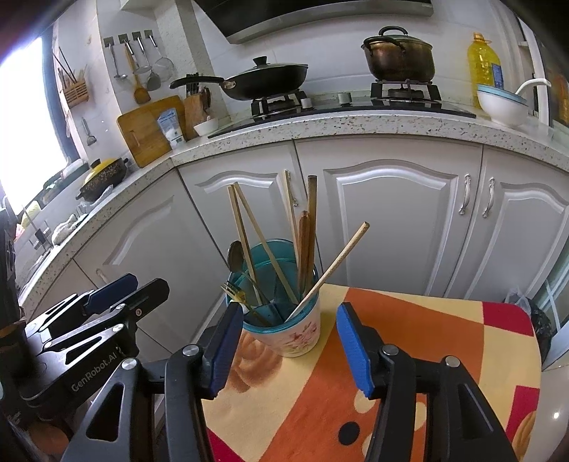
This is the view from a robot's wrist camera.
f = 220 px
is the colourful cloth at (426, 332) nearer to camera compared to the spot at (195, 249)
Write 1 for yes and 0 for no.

1

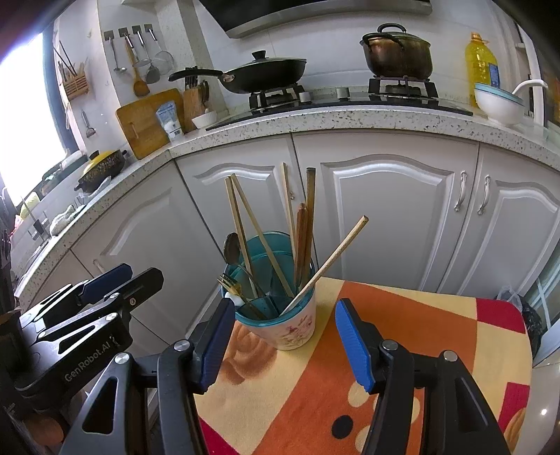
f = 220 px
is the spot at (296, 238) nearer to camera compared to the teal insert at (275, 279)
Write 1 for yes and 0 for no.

1

